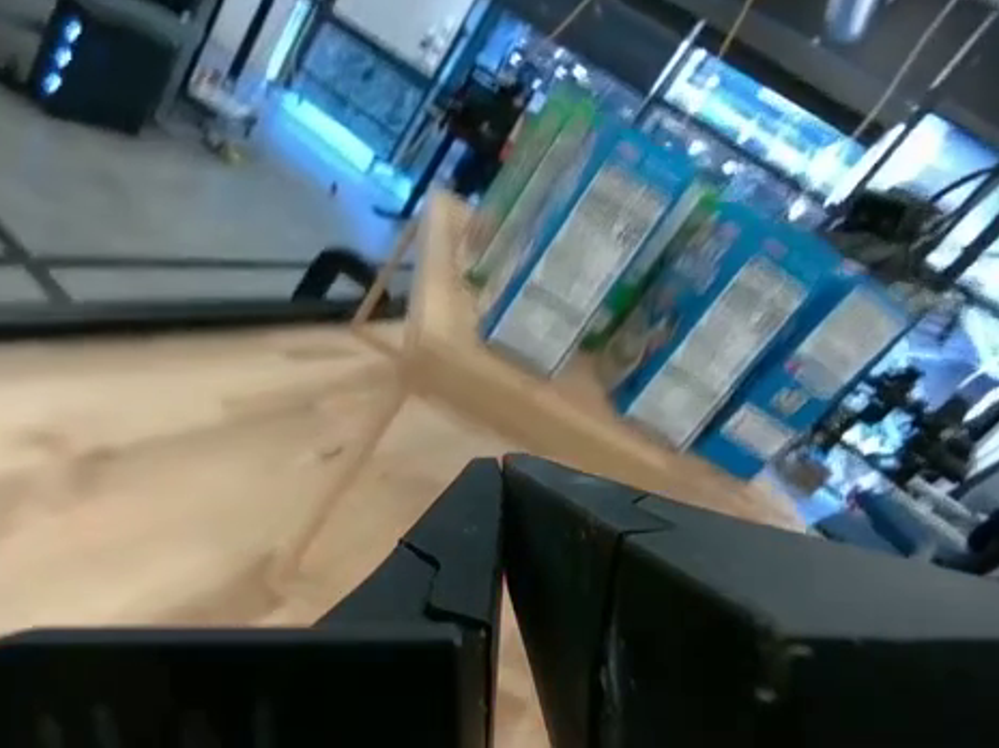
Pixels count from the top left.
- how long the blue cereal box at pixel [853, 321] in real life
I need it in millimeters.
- I make the blue cereal box at pixel [853, 321] about 116 mm.
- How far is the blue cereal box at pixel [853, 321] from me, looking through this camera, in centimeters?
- Approximately 33.8 cm.
